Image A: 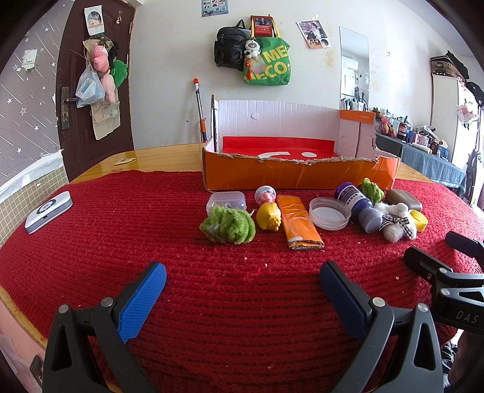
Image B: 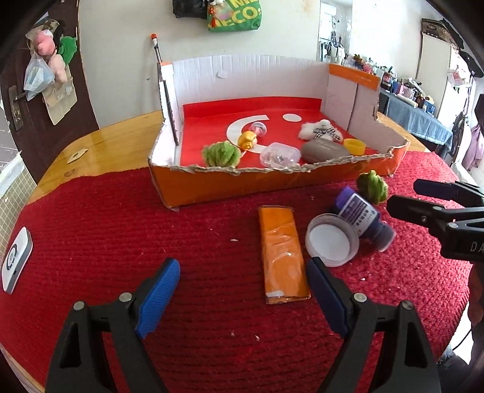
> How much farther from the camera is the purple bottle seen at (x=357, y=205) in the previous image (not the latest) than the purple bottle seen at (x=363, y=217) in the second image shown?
3.3 cm
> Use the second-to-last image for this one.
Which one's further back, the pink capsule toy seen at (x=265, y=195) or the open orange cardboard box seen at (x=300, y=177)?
the open orange cardboard box
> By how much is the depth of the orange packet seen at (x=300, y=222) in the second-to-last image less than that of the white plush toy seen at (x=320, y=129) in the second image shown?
7.2 cm
